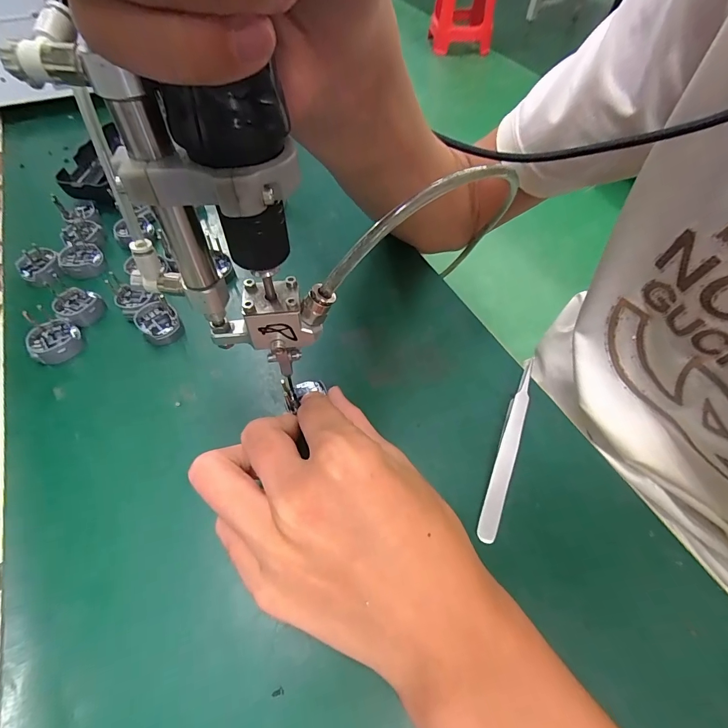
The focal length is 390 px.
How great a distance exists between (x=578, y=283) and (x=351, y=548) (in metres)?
1.231

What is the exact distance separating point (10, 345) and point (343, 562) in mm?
272

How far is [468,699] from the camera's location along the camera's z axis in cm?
12.8

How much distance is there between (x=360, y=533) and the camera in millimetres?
131

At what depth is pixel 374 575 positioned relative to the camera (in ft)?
0.428

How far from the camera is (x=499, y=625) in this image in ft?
0.447

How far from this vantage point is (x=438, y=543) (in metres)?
0.139

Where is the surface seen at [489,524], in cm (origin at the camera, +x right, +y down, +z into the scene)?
(6.2, 8.0, 19.2)

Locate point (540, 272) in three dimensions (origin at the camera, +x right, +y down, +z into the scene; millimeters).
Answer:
(515, -268, 1127)

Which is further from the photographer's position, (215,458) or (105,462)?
(105,462)

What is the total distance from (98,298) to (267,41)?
243mm

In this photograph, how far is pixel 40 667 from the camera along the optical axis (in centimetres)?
15.7

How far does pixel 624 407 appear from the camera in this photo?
0.324 meters

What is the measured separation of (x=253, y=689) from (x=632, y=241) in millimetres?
340

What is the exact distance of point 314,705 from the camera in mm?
160

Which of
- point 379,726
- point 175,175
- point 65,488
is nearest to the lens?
point 175,175

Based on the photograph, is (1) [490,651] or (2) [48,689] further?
(2) [48,689]

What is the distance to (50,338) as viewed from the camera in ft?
0.813

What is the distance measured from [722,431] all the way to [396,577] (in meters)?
0.277

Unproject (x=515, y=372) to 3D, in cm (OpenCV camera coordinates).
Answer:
(9.6, 0.5, 24.5)

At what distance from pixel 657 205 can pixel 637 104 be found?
61 mm

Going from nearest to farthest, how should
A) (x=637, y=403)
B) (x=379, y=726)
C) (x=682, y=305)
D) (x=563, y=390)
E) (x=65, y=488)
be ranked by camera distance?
(x=379, y=726), (x=65, y=488), (x=682, y=305), (x=637, y=403), (x=563, y=390)
